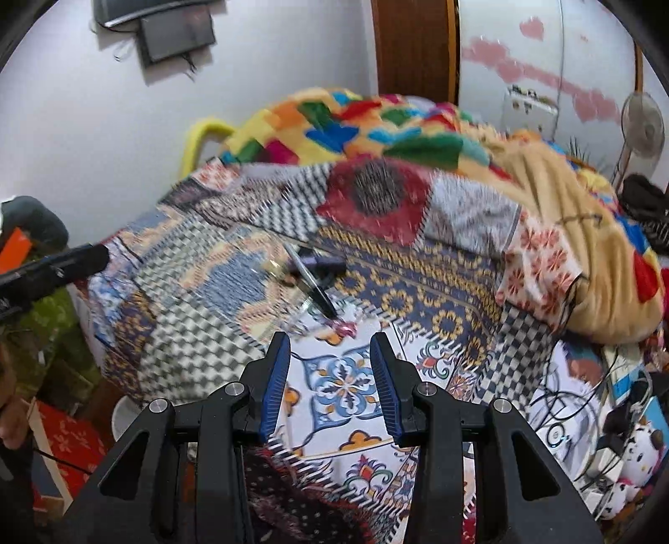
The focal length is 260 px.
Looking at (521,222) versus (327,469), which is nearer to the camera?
(327,469)

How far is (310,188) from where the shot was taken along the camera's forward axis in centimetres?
53.0

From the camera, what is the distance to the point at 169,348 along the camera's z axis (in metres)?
0.316

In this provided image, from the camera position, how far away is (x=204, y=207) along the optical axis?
1.857 ft

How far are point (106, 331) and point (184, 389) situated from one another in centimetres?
26.8

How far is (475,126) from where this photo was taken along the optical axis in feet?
2.345

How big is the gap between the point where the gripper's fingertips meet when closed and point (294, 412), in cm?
16.9

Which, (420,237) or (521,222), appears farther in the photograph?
(420,237)

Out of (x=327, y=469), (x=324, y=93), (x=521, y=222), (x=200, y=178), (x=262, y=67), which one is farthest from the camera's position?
(x=262, y=67)

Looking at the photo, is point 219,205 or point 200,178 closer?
point 219,205

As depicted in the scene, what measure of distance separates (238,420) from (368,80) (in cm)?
304.7

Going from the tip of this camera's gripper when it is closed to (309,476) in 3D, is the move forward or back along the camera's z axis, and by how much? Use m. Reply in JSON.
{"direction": "forward", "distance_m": 0.073}

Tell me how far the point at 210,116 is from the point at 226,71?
1.000 feet

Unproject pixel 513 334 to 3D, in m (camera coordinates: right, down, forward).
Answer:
(0.279, 0.085, 0.304)

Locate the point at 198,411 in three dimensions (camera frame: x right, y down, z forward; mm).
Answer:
(-42, 44, 69)

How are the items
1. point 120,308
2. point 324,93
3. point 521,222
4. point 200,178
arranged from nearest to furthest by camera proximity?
1. point 521,222
2. point 120,308
3. point 200,178
4. point 324,93

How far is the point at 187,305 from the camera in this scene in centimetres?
36.8

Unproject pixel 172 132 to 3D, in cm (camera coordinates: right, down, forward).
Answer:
(-79.4, -74.8, 100.8)

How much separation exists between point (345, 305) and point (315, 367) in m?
0.093

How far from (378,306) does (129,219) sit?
131.6 centimetres

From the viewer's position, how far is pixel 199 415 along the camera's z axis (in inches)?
2.63

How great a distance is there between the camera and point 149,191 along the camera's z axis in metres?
1.051

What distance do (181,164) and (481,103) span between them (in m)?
2.017

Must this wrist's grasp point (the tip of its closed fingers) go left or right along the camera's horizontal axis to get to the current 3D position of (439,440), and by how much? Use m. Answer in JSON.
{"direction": "right", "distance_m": 0.030}

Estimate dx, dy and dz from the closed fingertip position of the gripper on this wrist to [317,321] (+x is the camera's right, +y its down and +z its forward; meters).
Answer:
(-0.013, 0.019, 0.196)

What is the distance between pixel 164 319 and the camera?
351mm

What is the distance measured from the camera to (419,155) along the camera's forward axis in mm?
437
